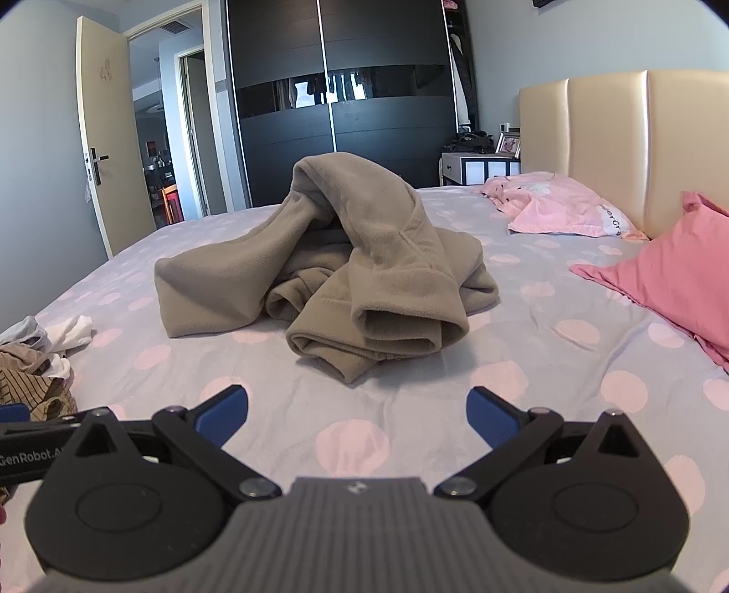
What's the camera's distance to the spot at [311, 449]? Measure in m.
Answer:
0.312 m
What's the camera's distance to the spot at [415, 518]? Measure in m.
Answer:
0.048 m
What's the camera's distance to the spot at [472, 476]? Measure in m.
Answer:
0.061 m
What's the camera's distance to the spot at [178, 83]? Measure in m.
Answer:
2.650 m
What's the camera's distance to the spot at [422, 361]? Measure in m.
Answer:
0.420 m
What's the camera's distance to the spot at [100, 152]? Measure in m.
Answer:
1.560 m
